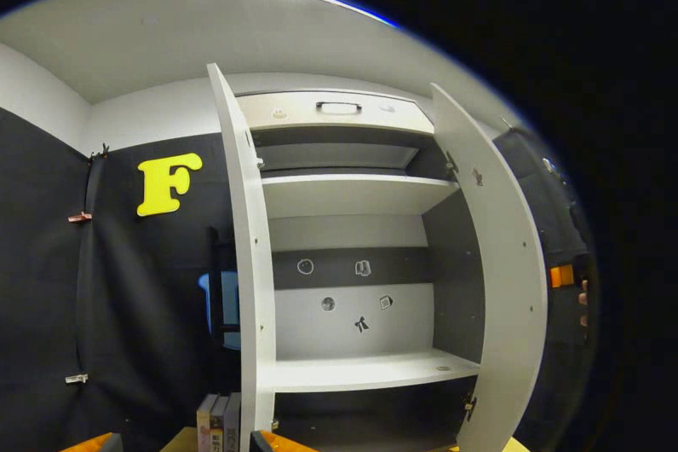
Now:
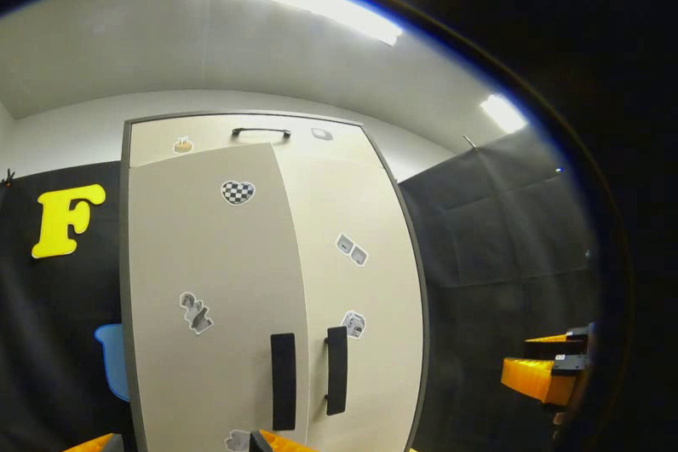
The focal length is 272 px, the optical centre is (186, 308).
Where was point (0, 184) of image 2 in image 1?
[97, 156]
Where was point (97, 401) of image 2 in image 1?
[200, 348]
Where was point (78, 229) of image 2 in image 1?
[180, 190]
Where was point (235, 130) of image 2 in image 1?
[318, 103]
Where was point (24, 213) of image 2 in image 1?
[125, 179]
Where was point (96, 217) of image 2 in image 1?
[196, 180]
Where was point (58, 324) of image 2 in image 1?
[164, 275]
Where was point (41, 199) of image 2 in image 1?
[141, 166]
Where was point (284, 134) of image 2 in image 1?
[357, 107]
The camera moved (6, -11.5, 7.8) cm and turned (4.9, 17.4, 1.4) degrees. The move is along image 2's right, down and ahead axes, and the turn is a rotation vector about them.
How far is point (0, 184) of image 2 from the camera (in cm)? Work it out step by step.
Same point in image 1: (97, 156)
Lens distortion: too large to triangulate
Estimated depth ≈ 91.0 cm
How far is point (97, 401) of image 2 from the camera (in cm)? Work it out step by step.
Same point in image 1: (200, 348)
Lens distortion: too large to triangulate
Estimated depth ≈ 88.2 cm
